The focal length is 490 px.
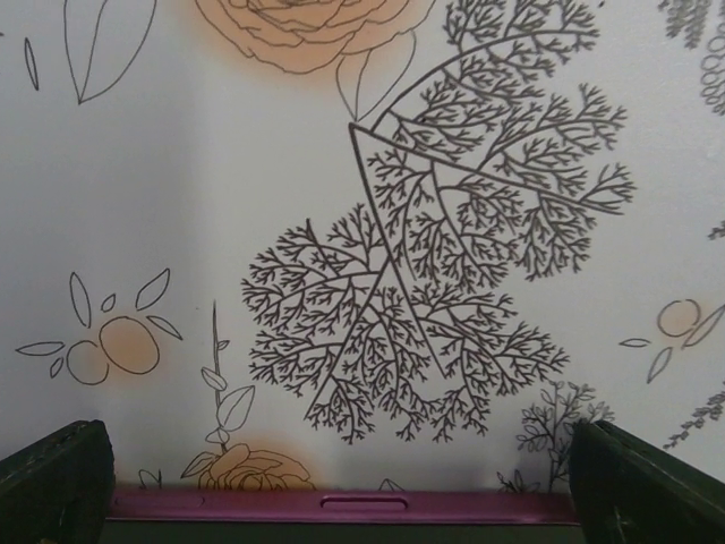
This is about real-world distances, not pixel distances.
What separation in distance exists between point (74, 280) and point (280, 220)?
0.136ft

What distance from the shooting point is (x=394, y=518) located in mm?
99

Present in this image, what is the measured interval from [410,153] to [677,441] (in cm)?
7.8

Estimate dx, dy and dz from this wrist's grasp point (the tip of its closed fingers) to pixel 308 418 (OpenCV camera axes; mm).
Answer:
(-7, -5, 3)

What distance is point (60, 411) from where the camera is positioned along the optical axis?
0.321ft

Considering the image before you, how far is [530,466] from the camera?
101mm

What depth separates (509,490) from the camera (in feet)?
0.339

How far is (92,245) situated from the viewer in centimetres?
8.7

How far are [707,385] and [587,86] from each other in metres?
0.061

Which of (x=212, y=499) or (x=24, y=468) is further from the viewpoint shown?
(x=212, y=499)

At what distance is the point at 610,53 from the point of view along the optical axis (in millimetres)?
78

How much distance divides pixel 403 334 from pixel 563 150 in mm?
42

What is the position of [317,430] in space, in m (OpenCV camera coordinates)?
(-0.009, 0.032, 0.099)

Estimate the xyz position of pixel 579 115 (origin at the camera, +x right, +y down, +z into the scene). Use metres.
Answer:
(0.035, -0.025, 0.081)

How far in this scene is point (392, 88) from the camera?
0.079 metres

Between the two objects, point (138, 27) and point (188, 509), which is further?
point (188, 509)

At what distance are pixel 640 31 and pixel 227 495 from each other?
114 mm

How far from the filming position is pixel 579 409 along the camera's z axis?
97 mm

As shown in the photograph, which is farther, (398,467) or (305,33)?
(398,467)

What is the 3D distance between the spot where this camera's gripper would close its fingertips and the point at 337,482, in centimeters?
1.3

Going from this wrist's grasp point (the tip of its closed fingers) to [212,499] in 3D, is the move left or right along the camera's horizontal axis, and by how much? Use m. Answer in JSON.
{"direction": "left", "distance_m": 0.028}

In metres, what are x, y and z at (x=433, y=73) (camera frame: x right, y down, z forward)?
(0.011, -0.032, 0.078)

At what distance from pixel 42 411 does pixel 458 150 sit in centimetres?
9.7

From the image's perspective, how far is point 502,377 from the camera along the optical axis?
0.095 metres
